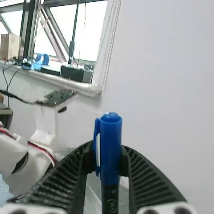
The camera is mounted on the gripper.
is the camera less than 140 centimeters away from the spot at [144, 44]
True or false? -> true
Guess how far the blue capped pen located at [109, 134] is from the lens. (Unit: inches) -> 4.4
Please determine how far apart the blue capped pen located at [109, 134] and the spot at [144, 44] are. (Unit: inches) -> 21.6
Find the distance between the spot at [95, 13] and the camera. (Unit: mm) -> 1057
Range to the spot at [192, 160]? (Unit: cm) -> 48.9
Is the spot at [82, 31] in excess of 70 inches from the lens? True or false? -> false
